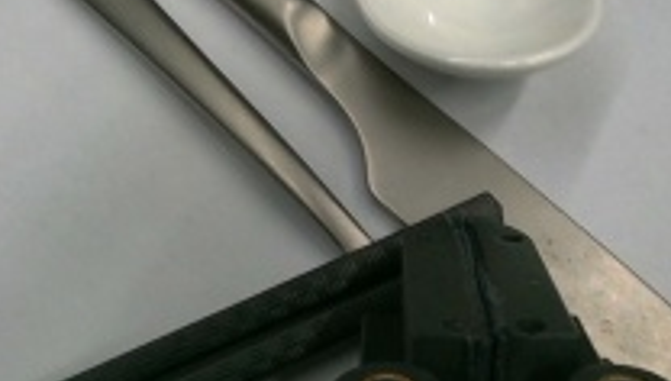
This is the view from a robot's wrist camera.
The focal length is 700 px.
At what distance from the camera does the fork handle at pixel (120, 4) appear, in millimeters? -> 133 millimeters
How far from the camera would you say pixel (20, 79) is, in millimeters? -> 133 millimeters
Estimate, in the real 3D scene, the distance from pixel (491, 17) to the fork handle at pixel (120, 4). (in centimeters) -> 6.7 centimeters
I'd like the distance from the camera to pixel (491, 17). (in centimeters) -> 12.0 centimeters
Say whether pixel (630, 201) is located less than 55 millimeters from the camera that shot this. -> no
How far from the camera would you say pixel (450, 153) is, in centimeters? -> 12.1 centimeters
